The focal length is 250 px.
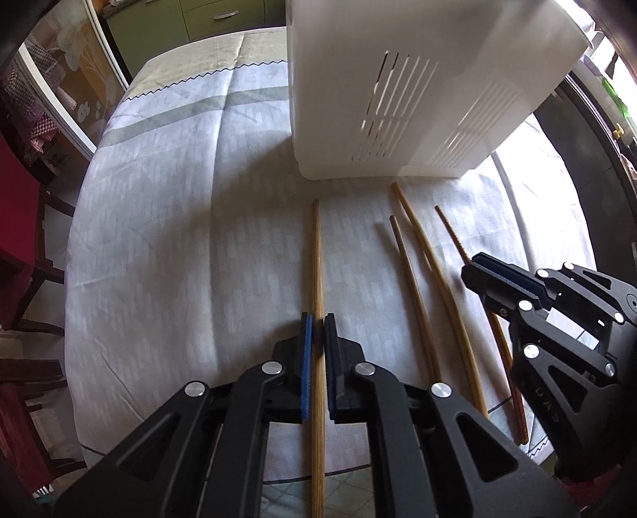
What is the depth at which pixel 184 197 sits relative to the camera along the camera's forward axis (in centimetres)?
14.4

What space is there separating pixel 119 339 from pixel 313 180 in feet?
0.552

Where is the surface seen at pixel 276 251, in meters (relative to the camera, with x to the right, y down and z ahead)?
(-0.023, -0.006, 0.139)

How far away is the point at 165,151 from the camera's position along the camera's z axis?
0.153 meters

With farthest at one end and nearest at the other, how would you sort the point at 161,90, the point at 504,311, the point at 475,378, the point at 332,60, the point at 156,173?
the point at 161,90, the point at 156,173, the point at 475,378, the point at 504,311, the point at 332,60

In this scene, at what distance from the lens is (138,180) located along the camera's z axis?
146mm

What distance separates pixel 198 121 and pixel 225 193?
84 millimetres

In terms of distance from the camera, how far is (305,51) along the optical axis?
0.061 meters

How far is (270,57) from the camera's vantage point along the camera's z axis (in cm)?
19.2

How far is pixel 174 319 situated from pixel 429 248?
6.38 inches

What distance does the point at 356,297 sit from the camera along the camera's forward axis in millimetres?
136

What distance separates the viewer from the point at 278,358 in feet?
0.298

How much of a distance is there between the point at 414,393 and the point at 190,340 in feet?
0.388

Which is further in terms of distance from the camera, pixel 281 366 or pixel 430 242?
pixel 430 242

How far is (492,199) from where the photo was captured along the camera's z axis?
0.162 meters

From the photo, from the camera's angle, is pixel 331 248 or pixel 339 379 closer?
pixel 339 379

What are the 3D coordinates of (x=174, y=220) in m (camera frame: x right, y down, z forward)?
(-0.093, -0.027, 0.140)
